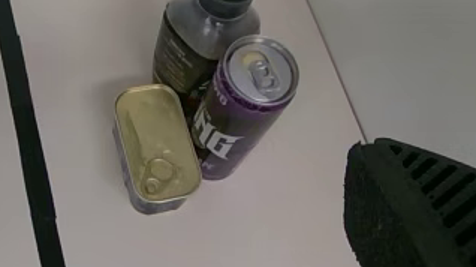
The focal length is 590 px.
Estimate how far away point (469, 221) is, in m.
0.085
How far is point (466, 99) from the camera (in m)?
0.448
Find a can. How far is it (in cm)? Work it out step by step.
Pixel: (252, 89)
Edges: (211, 86), (266, 130)
Apparent size = sqrt((266 - 211)**2 + (130 - 86)**2) = 70 px
Physical size ~ 5.1 cm
Distance from the camera = focal length * physical size / apparent size = 590 * 5.1 / 70 = 43.0 cm
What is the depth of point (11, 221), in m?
0.476
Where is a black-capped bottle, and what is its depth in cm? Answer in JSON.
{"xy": [211, 14], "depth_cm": 42.0}
